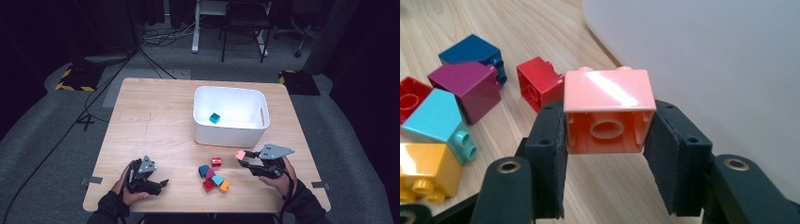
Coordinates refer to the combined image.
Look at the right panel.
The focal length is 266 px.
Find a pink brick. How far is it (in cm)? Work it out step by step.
Pixel: (607, 112)
Edges: (565, 111), (655, 109)
Apparent size = √((655 - 565)² + (111 - 109)²) = 90 px
Real size ≈ 3.0 cm
Depth = focal length · real size / apparent size = 266 · 3.0 / 90 = 8.9 cm
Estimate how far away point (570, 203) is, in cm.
15.7
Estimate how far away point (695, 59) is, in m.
0.145
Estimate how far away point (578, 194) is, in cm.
16.1
